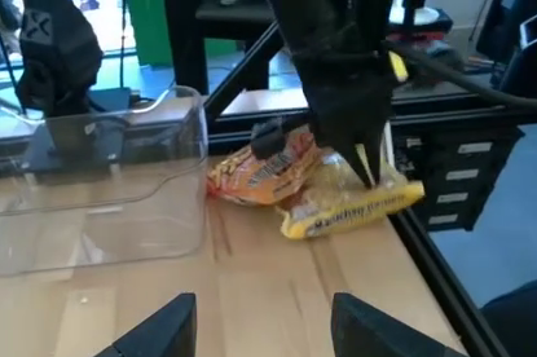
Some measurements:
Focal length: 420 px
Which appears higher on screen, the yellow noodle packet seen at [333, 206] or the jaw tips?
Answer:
the yellow noodle packet seen at [333, 206]
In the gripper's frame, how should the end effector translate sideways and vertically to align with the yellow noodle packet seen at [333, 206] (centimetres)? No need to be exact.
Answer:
10 centimeters right, 6 centimeters down
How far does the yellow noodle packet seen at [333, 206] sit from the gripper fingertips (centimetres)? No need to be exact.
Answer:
33 centimeters
